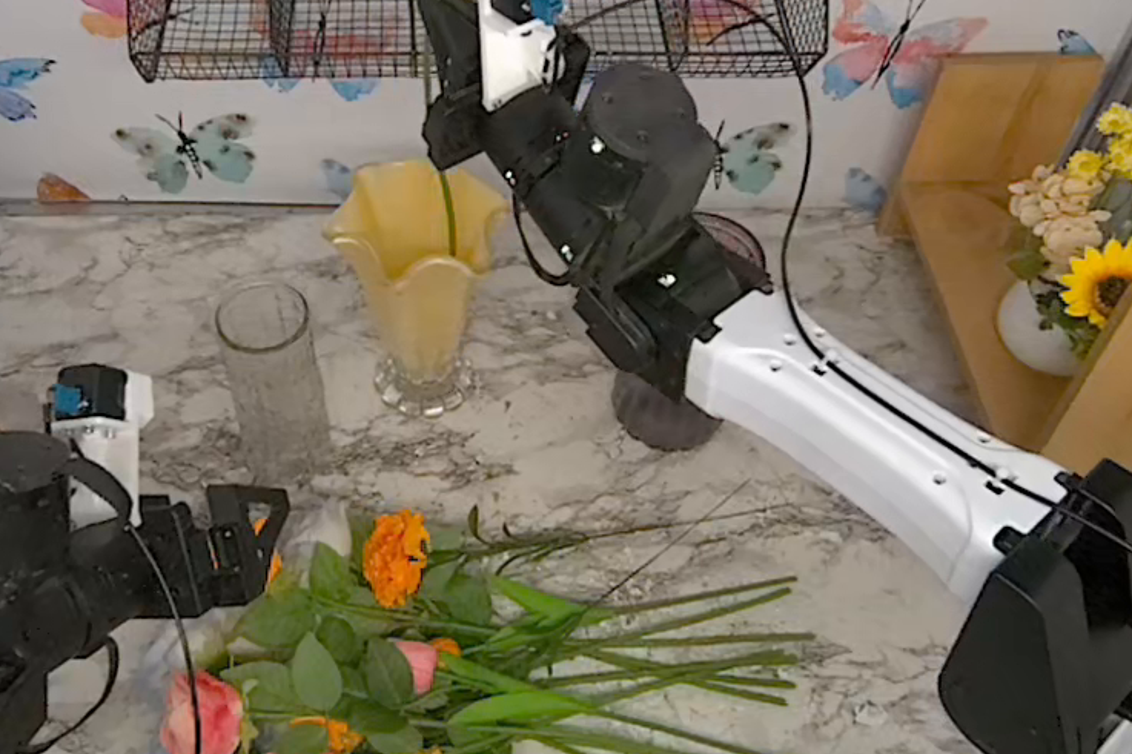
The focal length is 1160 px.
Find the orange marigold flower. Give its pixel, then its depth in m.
(397, 547), 0.880 m
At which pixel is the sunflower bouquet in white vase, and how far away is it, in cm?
(1077, 260), 83.6 cm
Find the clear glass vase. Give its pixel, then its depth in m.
(264, 326), 0.955 m
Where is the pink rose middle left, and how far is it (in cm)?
(208, 717), 76.8 cm
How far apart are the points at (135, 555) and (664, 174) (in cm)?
34.7
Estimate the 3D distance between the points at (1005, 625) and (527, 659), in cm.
44.0
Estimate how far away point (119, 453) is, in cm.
65.0
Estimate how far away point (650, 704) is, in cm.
89.6
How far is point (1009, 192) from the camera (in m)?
0.932
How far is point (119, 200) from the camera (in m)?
1.265
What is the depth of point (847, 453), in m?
0.552
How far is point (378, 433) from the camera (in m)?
1.059
